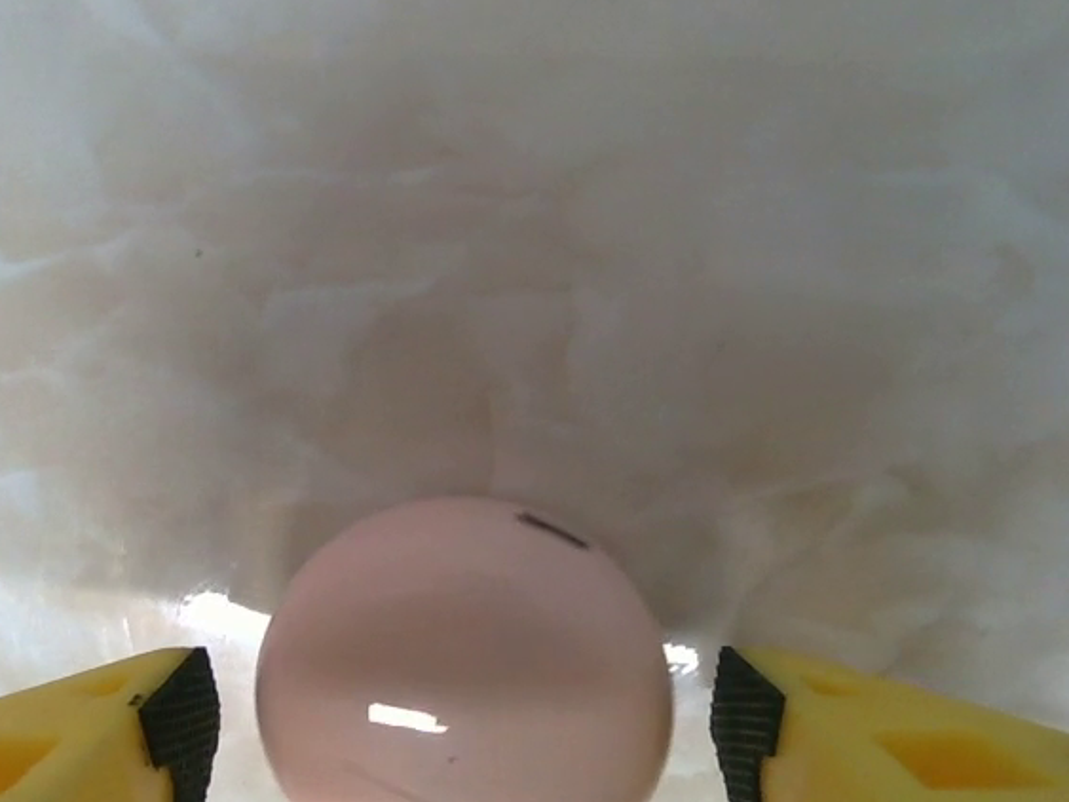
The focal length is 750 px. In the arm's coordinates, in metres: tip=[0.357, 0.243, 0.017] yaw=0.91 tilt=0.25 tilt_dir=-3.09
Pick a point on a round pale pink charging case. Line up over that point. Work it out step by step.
Round pale pink charging case: pixel (464, 690)
Where the gripper would land: (466, 685)
Offset right in the picture ≈ 0.001 m
Offset up in the picture ≈ 0.008 m
Picture right, in the arm's axes = (cos(yaw), sin(yaw)) = (cos(0.91), sin(0.91)) = (0.614, 0.790)
Picture up, in the arm's axes = (-sin(yaw), cos(yaw)) = (-0.790, 0.614)
Move = offset right × picture right + offset up × picture up = 0.001 × (0.614, 0.790) + 0.008 × (-0.790, 0.614) = (-0.006, 0.006) m
New position = tip + move = (0.357, 0.243) + (-0.006, 0.006) = (0.351, 0.249) m
Distance to move = √((-0.006)² + 0.006²) = 0.008 m
Already lined up (within 0.02 m)? 0.008 < 0.02, so yes
